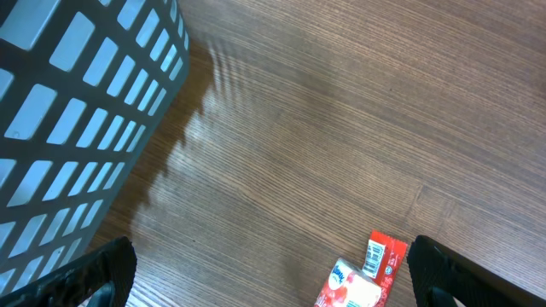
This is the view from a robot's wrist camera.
- How far does the arm still need to advance before the fingertips are even with the grey plastic lattice basket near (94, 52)?
(A) 6in
(B) 3in
(C) 2in
- (B)
- Which way, up or down in its own camera frame, should the end effector shift to point directly at the grey plastic lattice basket?
(A) down
(B) up
- (B)
- What's the lateral misalignment of the grey plastic lattice basket relative to the jaws?
(A) left by 4in
(B) right by 4in
- (A)
- How far do I shift left or right to line up with the red packet?
(A) right by 4in
(B) left by 4in
- (A)
- Robot, how far forward along the approach axis is the red packet from your fingertips?
(A) 4in
(B) 5in
- (B)
